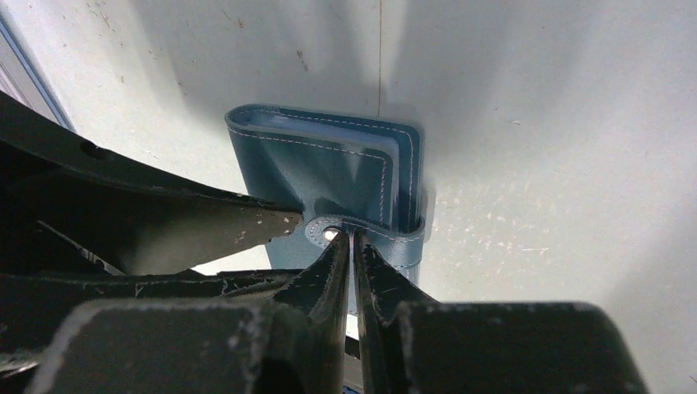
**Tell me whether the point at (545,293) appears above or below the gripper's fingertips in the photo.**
In the photo, the point at (545,293) is below the gripper's fingertips.

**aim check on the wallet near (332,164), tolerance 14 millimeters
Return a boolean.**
false

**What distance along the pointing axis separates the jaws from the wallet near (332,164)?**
Looking down the gripper's axis, the fingertips are behind the wallet near (332,164) by 0.012 meters.

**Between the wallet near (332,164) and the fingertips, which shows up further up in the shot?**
The wallet near (332,164) is further up in the shot.

